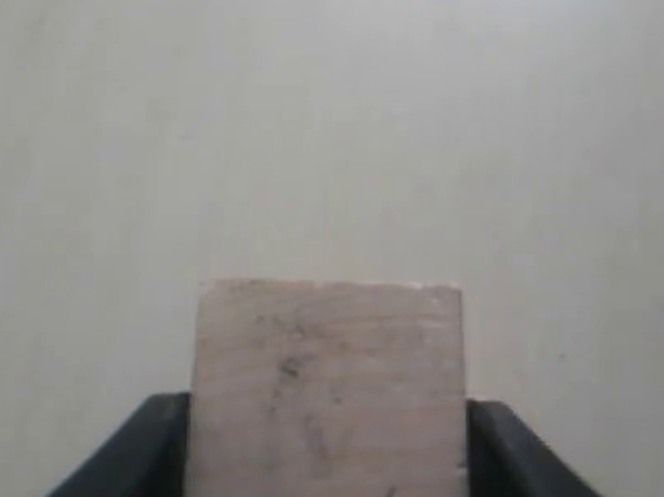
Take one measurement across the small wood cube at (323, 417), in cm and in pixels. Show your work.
Actual span ≈ 3.8 cm
Endpoints: (191, 416), (464, 420)
Apparent span = √((464 − 191)² + (420 − 416)²) = 273 px
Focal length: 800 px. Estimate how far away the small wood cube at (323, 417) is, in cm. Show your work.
Distance from the camera = focal length × actual span ÷ apparent span = 800 × 3.8 ÷ 273 = 11.1 cm
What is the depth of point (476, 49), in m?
0.457
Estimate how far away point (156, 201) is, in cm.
44.0
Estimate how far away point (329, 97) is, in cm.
45.6
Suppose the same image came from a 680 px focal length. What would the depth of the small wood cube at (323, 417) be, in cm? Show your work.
Distance from the camera = focal length × actual span ÷ apparent span = 680 × 3.8 ÷ 273 = 9.5 cm
